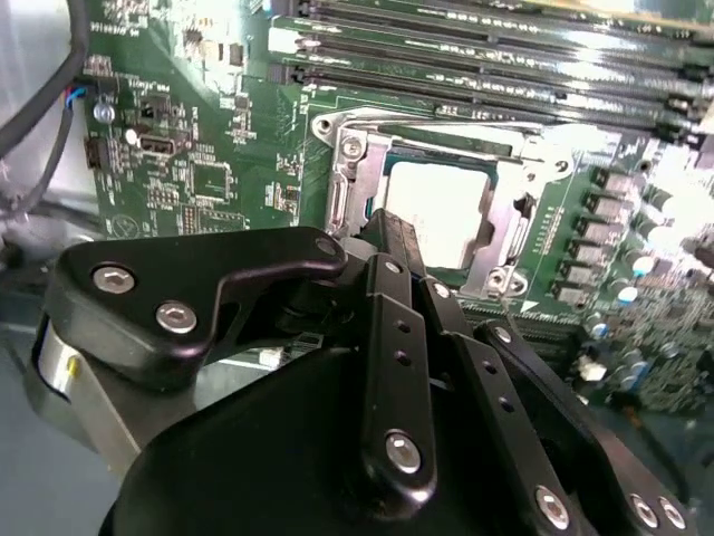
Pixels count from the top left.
**What is the distance between the camera and the socket located at (347, 168) (cm)?**
The depth is 17.7 cm.

**Please report the distance between the lens and the point at (692, 109). Measure in cm.**
The depth is 15.1 cm.

**Tell me the distance from the camera to the point at (17, 370). Measure in cm.**
Its depth is about 20.1 cm.

**what is distance of the point at (451, 256) to the camera
Measure in cm.**
18.7 cm, roughly.

**The point at (537, 181) closer than 29 cm to the lens?**
Yes.

**Say how far the socket located at (347, 168) is from the point at (482, 418). Measure in cm.**
They're about 12.0 cm apart.

**please estimate depth for the point at (482, 418)
Measure in cm.**
8.1 cm.

